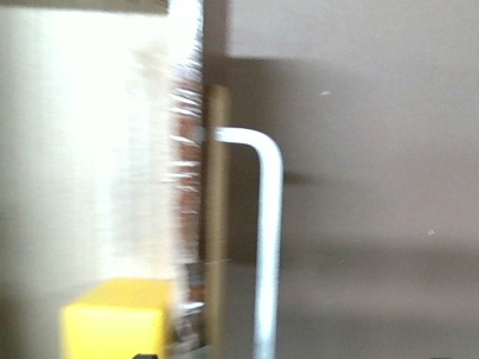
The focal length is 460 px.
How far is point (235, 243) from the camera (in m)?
0.394
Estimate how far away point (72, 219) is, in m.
0.271
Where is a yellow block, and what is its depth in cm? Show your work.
Position in the image: (117, 321)
Endpoints: (62, 337), (165, 337)
Size in the image = 165 − 62 = 103 px
Real size ≈ 5.5 cm
Depth = focal length × real size / size in the image = 460 × 5.5 / 103 = 24.6 cm
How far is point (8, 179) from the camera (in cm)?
26.3
